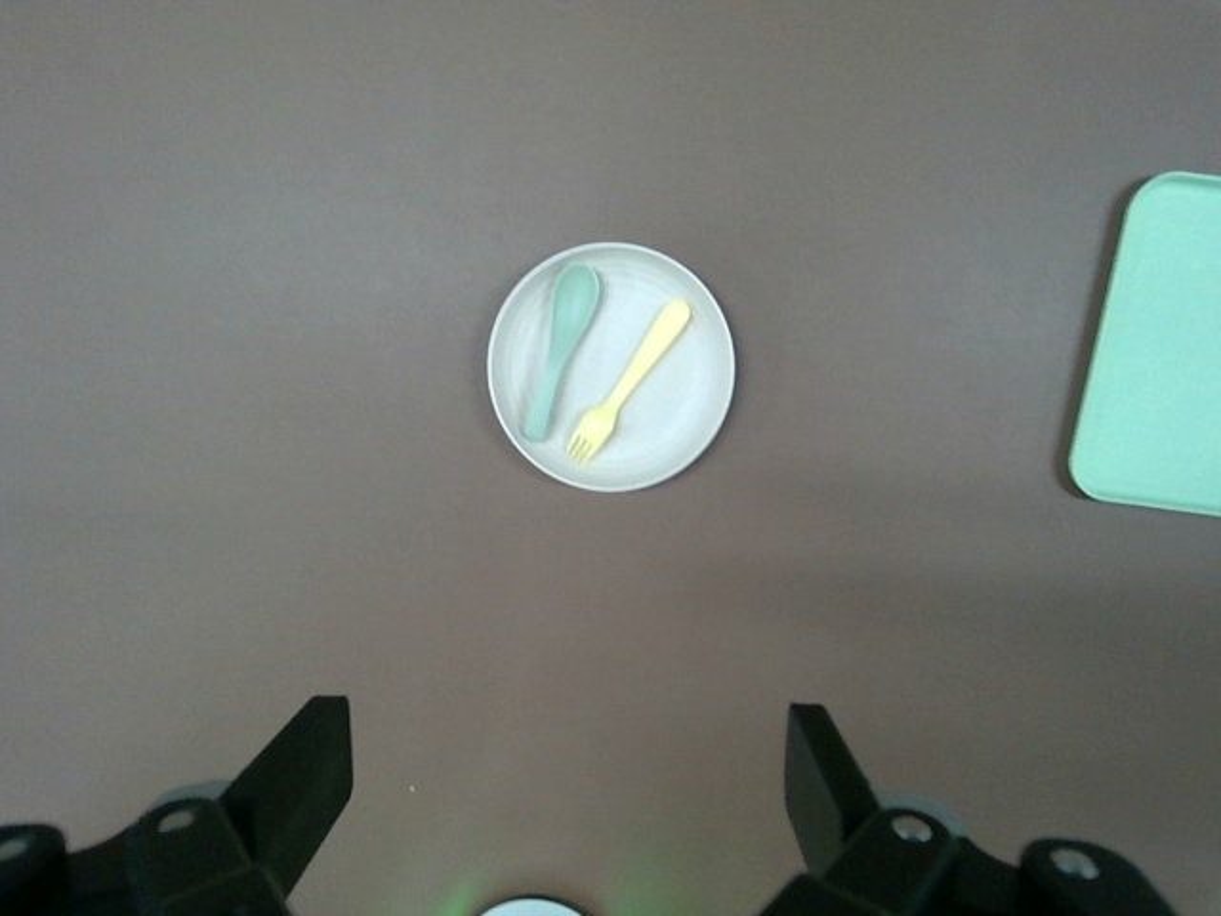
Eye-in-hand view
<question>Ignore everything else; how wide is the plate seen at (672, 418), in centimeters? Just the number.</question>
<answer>20.2</answer>
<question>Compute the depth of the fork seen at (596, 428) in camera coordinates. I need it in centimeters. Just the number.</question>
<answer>61.9</answer>
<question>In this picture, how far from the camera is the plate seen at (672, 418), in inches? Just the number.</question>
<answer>24.5</answer>
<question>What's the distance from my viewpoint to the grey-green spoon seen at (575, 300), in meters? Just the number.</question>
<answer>0.595</answer>
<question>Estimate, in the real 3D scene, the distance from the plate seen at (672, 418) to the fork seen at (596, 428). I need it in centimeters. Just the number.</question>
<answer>6.5</answer>
